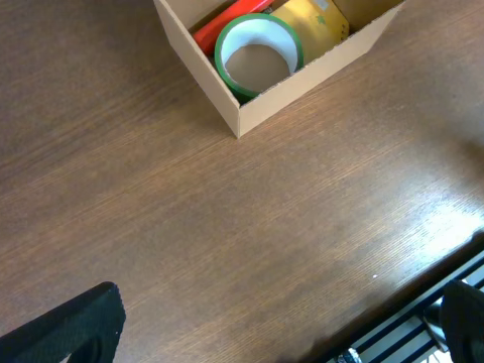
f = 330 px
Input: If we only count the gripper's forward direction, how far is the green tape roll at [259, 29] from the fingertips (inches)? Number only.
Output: 12.4
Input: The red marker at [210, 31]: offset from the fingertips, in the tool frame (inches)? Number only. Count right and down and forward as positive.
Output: -3.2, -2.5, 12.0
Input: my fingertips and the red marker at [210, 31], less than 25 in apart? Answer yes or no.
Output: yes
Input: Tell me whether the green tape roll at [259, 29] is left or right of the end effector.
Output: left
